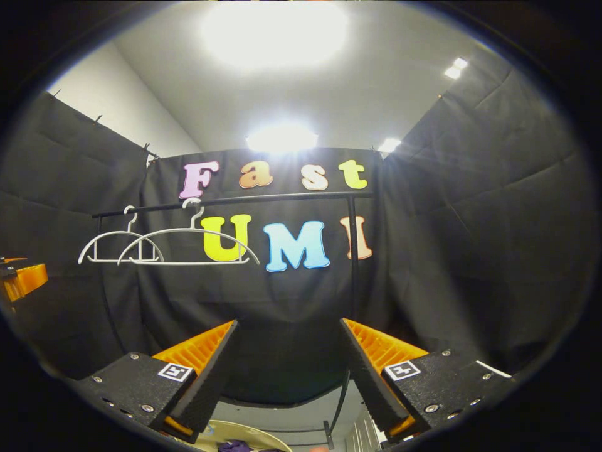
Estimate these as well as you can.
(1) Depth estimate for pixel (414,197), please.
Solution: 902 mm
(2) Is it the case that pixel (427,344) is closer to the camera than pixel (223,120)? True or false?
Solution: true
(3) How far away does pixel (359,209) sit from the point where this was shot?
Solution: 1186 mm
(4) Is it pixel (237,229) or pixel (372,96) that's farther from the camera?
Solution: pixel (372,96)
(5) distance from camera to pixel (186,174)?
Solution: 1187 mm
